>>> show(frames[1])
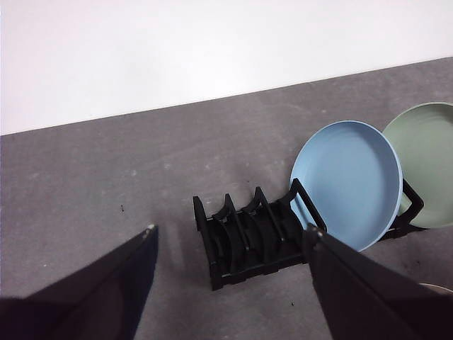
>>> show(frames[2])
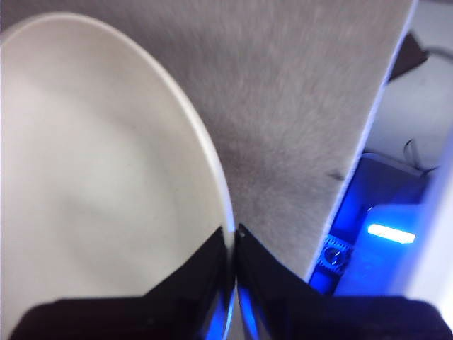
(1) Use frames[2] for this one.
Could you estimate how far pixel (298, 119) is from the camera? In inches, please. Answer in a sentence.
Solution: The distance from the camera to pixel (298, 119) is 7.9in.
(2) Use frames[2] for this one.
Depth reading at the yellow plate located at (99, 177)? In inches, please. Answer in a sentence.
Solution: From the lens, the yellow plate located at (99, 177) is about 7.0in away.
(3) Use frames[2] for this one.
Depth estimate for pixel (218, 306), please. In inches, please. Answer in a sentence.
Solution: The distance between the lens and pixel (218, 306) is 4.0in.
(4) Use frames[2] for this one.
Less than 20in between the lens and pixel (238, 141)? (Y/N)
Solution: Y
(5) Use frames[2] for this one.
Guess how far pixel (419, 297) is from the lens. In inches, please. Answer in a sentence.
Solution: The depth of pixel (419, 297) is 7.0in.
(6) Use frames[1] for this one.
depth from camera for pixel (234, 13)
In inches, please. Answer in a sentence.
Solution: The range from the camera to pixel (234, 13) is 27.2in.
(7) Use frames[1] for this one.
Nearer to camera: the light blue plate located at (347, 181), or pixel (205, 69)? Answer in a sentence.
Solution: From the camera's viewpoint, the closer of the light blue plate located at (347, 181) and pixel (205, 69) is the light blue plate located at (347, 181).
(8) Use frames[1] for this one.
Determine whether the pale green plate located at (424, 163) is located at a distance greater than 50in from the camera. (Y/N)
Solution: N
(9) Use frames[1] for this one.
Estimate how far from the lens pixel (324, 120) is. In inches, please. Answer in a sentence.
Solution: Pixel (324, 120) lies at roughly 30.0in from the camera.
